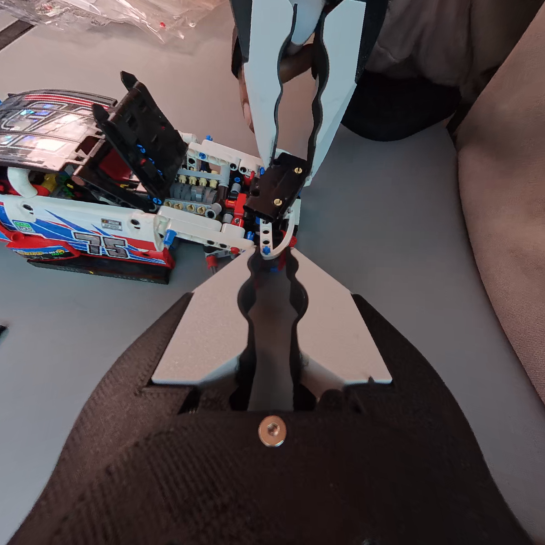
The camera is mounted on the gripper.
further back: the brown cushion seen at (507, 204) or the Lego race car seen at (86, 222)	the brown cushion
further back: pixel (153, 501) or pixel (538, 47)	pixel (538, 47)
further back: pixel (19, 36) or the black block seen at (276, 188)	pixel (19, 36)
further back: pixel (310, 293) or pixel (25, 421)	pixel (25, 421)
further back: pixel (267, 380) or pixel (70, 4)	pixel (70, 4)
measured distance the black block seen at (276, 188) to the Lego race car seen at (86, 222)	11.6 cm
distance pixel (19, 36) to the brown cushion seen at (507, 204)	62.0 cm
